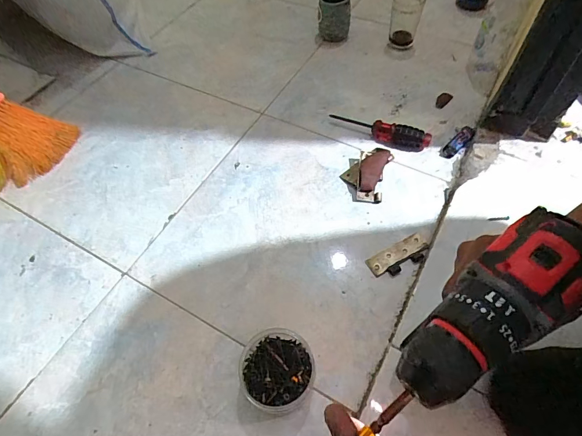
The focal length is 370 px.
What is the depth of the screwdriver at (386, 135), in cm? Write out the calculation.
Edges: (329, 116), (431, 142)
Physical size parallel to the image plane ≈ 19.6 cm
Size in the image = sqrt((431 - 329)^2 + (142 - 116)^2) = 105 px
Depth = focal length * physical size / size in the image = 370 * 19.6 / 105 = 69.1 cm
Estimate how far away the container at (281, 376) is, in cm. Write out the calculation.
Edges: (278, 327), (278, 414)
Physical size parallel to the image plane ≈ 10.9 cm
Size in the image = 414 - 327 = 87 px
Depth = focal length * physical size / size in the image = 370 * 10.9 / 87 = 46.4 cm
